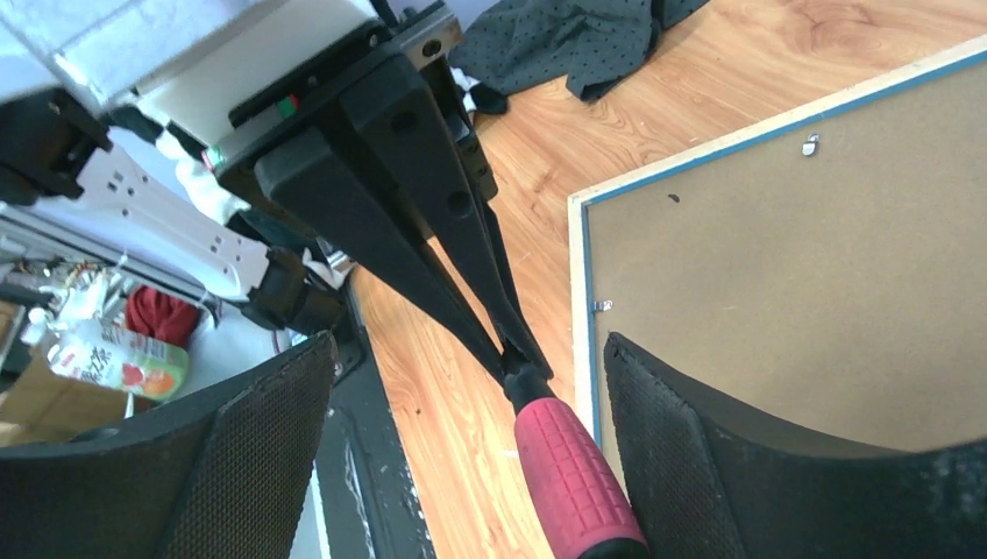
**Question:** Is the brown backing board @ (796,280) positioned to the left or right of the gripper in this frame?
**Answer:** Right

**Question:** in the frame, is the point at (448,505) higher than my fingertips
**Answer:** No

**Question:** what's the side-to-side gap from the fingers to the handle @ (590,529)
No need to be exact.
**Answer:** Right 3 centimetres

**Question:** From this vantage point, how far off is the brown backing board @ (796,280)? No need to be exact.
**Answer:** 35 centimetres

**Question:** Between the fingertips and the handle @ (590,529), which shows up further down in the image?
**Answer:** The handle @ (590,529)

